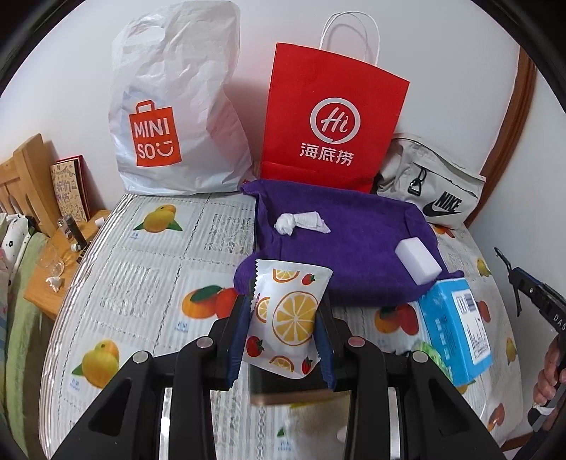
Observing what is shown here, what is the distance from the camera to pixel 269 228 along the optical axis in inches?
12.38

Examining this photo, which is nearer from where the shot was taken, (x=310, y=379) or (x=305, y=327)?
(x=305, y=327)

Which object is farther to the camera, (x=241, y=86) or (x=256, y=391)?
(x=241, y=86)

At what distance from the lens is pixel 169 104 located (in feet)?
0.682

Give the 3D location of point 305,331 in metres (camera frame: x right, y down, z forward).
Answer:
(0.013, 0.042, 0.101)

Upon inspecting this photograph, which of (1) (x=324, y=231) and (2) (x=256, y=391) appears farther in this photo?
(1) (x=324, y=231)

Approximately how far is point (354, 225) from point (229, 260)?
0.225 meters

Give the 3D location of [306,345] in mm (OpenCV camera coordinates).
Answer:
(14, 50, 101)

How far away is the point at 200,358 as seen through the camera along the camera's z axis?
65 mm

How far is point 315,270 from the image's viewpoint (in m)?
0.111

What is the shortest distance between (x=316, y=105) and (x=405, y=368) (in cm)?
35.2

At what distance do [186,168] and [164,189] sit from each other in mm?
74

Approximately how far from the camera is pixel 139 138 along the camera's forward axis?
0.242 metres

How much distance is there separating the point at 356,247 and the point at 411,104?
1.272 ft

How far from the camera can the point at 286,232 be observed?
1.036 feet

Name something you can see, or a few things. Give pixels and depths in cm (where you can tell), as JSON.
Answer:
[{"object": "fruit-print bedcover", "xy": [142, 283], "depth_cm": 23.9}, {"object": "purple towel", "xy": [354, 244], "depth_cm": 34.1}, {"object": "white Miniso bag", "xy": [170, 117], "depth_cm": 22.1}, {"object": "wooden bedside shelf", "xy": [44, 293]}, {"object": "white sponge block", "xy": [417, 262], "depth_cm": 29.7}, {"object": "knotted white cloth", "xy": [301, 223], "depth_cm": 33.6}]

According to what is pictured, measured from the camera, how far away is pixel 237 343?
0.270 feet

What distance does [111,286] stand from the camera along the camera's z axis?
0.224 metres
